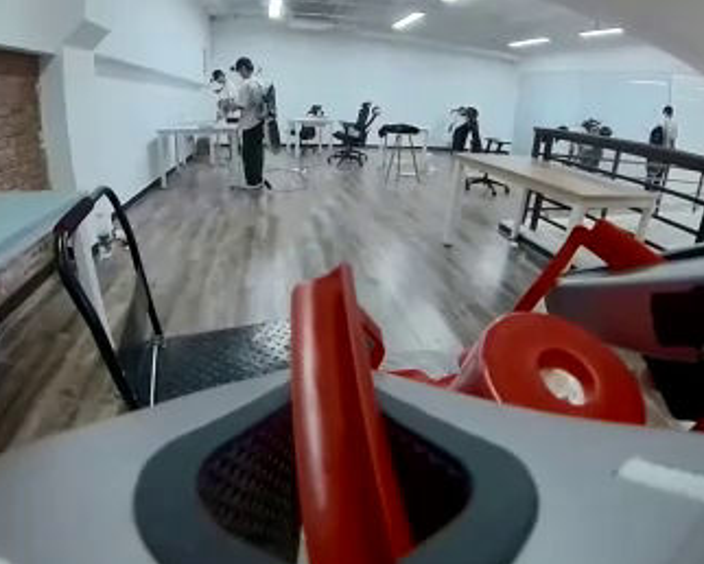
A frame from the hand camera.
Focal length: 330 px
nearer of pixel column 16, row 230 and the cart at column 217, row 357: pixel column 16, row 230
